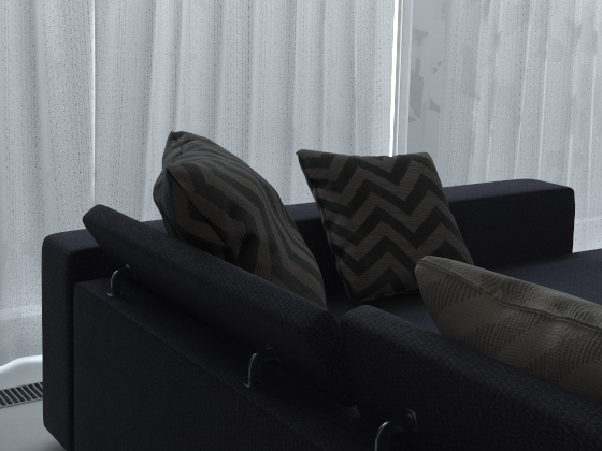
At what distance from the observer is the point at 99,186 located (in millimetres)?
2740

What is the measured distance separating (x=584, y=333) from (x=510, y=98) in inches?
101

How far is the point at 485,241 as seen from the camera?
2.76 metres

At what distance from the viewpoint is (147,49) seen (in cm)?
269

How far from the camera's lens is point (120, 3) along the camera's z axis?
2.69 metres

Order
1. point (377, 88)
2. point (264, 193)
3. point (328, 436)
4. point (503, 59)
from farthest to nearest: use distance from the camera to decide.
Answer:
1. point (503, 59)
2. point (377, 88)
3. point (264, 193)
4. point (328, 436)

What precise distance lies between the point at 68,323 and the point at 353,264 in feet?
2.21

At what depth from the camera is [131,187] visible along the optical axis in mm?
2781

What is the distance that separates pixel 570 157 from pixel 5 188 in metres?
2.22

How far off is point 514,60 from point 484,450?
258 centimetres

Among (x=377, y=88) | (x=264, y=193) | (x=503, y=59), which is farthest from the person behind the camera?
(x=503, y=59)

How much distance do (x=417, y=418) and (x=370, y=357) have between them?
0.10m

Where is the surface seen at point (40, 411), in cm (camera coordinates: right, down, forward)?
(-66, 47, 242)

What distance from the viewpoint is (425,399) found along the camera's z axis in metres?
1.25

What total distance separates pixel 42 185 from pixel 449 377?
1696 millimetres

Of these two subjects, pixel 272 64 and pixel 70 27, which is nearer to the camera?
pixel 70 27

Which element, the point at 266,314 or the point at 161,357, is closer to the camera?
the point at 266,314

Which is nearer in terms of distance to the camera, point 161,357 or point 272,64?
point 161,357

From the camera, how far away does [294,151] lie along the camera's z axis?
3.09m

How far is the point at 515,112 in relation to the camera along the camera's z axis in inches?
141

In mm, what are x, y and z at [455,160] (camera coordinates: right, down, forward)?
(556, -238, 3481)

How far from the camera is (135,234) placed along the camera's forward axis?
1809 millimetres

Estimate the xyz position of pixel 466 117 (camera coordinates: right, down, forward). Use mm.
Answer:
(591, -390, 3444)
